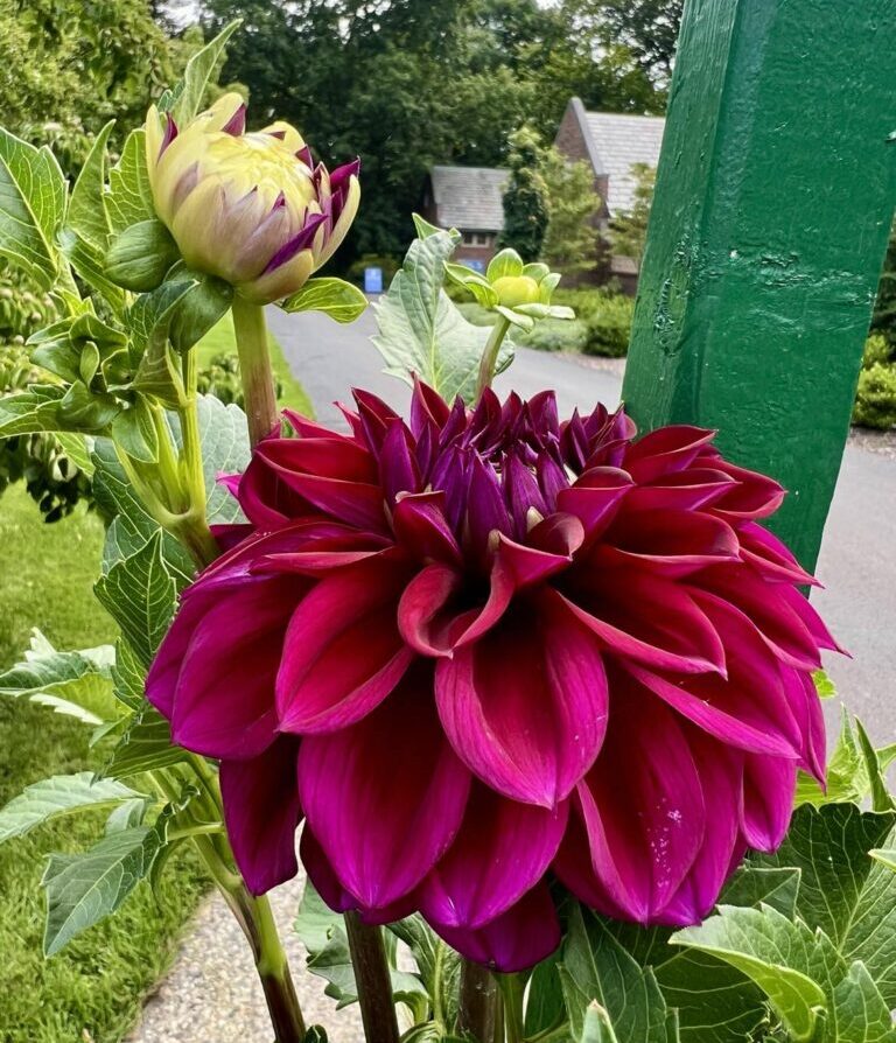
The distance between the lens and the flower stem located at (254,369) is 17.8 inches.
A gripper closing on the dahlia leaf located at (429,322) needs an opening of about 1.8 inches.
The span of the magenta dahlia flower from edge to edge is 7.3 inches.
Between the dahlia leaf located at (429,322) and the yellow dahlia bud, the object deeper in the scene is the dahlia leaf.
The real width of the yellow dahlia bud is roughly 2.6 inches.
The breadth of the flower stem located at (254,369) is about 0.4 inches.
